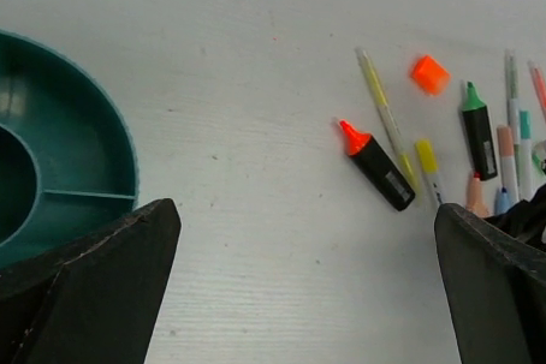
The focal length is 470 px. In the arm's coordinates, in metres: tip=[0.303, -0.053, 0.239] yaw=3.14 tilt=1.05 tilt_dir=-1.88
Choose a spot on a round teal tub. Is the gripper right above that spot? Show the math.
Round teal tub: pixel (67, 137)
Where the gripper would land: (172, 205)
Gap right in the picture ~ -0.070 m
Gap up in the picture ~ 0.041 m
Picture right, in the arm's axes = (cos(yaw), sin(yaw)) = (cos(3.14), sin(3.14)) = (-1.000, 0.002)
Picture up, in the arm's axes = (-sin(yaw), cos(yaw)) = (-0.002, -1.000)
Move = gap right * picture right + gap up * picture up = -0.070 * (-1.000, 0.002) + 0.041 * (-0.002, -1.000) = (0.070, -0.041) m
New position = tip + move = (0.303, -0.053) + (0.070, -0.041) = (0.373, -0.094) m
Length of the move = sqrt(0.070**2 + (-0.041)**2) = 0.081 m
Lined up (within 0.02 m)? 0.081 >= 0.02, so no
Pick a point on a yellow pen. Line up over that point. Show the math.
Yellow pen: pixel (369, 71)
Where the gripper would land: (172, 205)
Gap right in the picture ~ 0.164 m
Gap up in the picture ~ 0.119 m
Picture right, in the arm's axes = (cos(yaw), sin(yaw)) = (cos(3.14), sin(3.14)) = (-1.000, 0.002)
Picture up, in the arm's axes = (-sin(yaw), cos(yaw)) = (-0.002, -1.000)
Move = gap right * picture right + gap up * picture up = 0.164 * (-1.000, 0.002) + 0.119 * (-0.002, -1.000) = (-0.164, -0.119) m
New position = tip + move = (0.303, -0.053) + (-0.164, -0.119) = (0.139, -0.172) m
Length of the move = sqrt((-0.164)**2 + (-0.119)**2) = 0.203 m
Lined up to begin with (within 0.02 m)? 0.203 >= 0.02, so no
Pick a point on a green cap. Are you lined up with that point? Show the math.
Green cap: pixel (473, 103)
Where the gripper would land: (172, 205)
Gap right in the picture ~ 0.279 m
Gap up in the picture ~ 0.100 m
Picture right, in the arm's axes = (cos(yaw), sin(yaw)) = (cos(3.14), sin(3.14)) = (-1.000, 0.002)
Picture up, in the arm's axes = (-sin(yaw), cos(yaw)) = (-0.002, -1.000)
Move = gap right * picture right + gap up * picture up = 0.279 * (-1.000, 0.002) + 0.100 * (-0.002, -1.000) = (-0.279, -0.099) m
New position = tip + move = (0.303, -0.053) + (-0.279, -0.099) = (0.024, -0.152) m
Length of the move = sqrt((-0.279)**2 + (-0.099)**2) = 0.296 m
Lined up (within 0.02 m)? 0.296 >= 0.02, so no
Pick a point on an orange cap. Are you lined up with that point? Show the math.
Orange cap: pixel (428, 71)
Where the gripper would land: (172, 205)
Gap right in the picture ~ 0.223 m
Gap up in the picture ~ 0.124 m
Picture right, in the arm's axes = (cos(yaw), sin(yaw)) = (cos(3.14), sin(3.14)) = (-1.000, 0.002)
Picture up, in the arm's axes = (-sin(yaw), cos(yaw)) = (-0.002, -1.000)
Move = gap right * picture right + gap up * picture up = 0.223 * (-1.000, 0.002) + 0.124 * (-0.002, -1.000) = (-0.223, -0.124) m
New position = tip + move = (0.303, -0.053) + (-0.223, -0.124) = (0.080, -0.177) m
Length of the move = sqrt((-0.223)**2 + (-0.124)**2) = 0.255 m
Lined up (within 0.02 m)? 0.255 >= 0.02, so no
